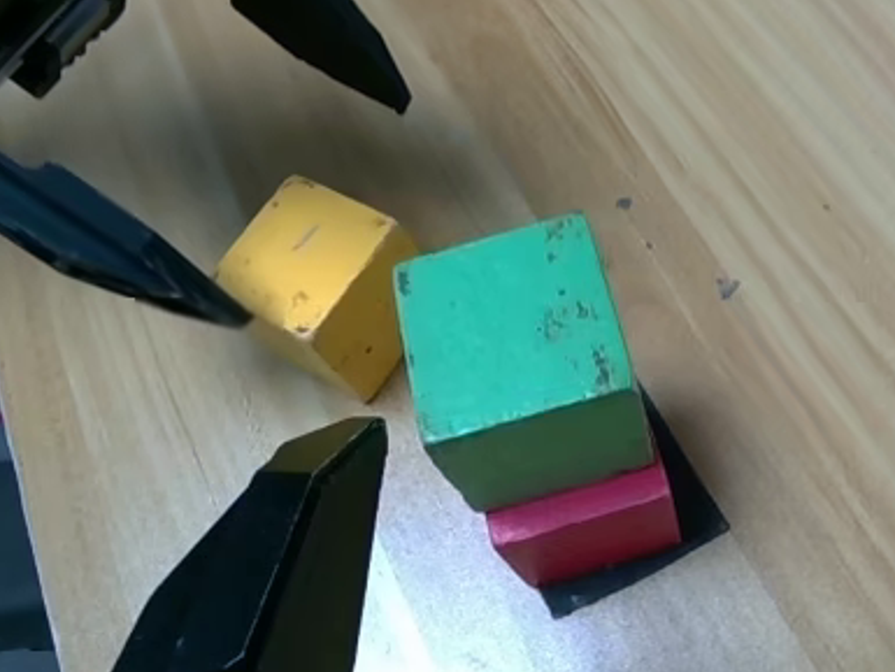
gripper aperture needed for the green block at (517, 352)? Around 4.0 centimetres.
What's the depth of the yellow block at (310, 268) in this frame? Around 24.1 centimetres.
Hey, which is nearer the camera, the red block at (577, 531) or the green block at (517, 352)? The green block.
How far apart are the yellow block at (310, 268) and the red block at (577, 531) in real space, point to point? Around 10.3 centimetres.
